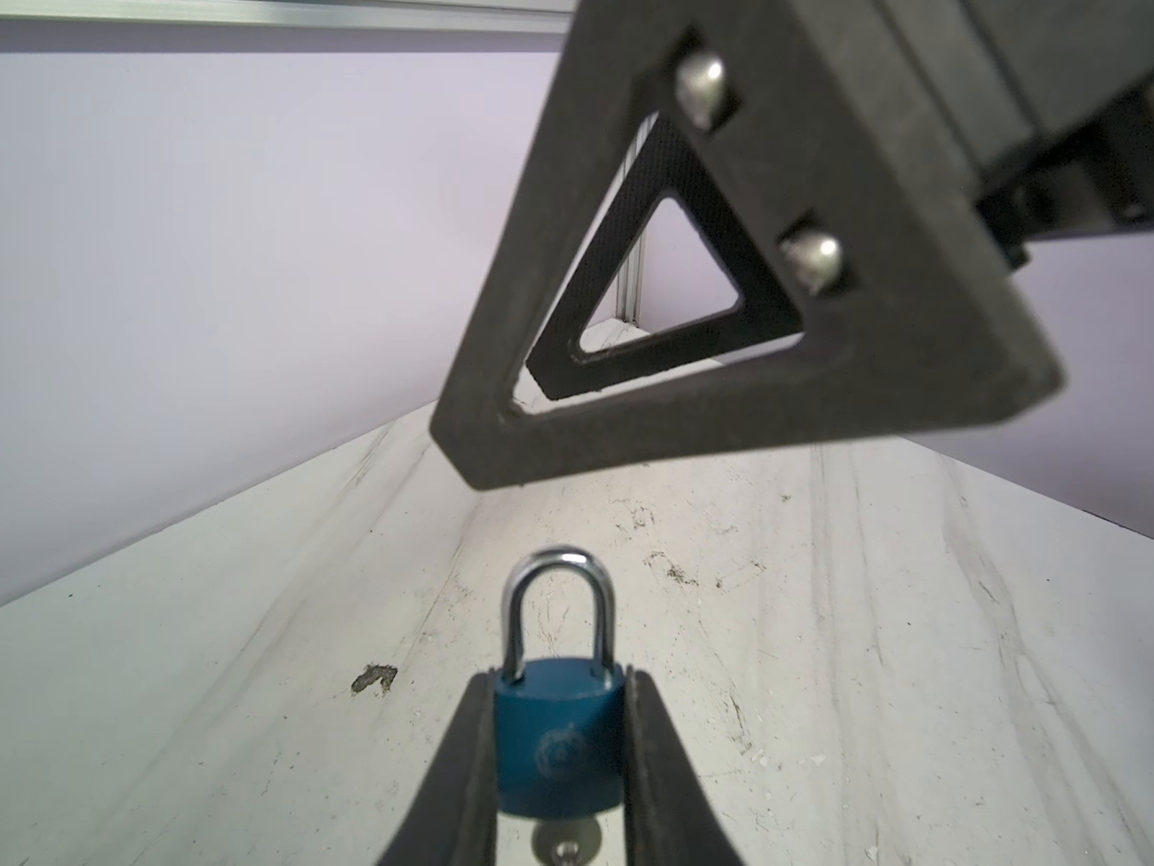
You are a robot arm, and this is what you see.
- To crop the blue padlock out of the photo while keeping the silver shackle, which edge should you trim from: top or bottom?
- bottom
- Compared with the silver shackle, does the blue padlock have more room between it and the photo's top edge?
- yes
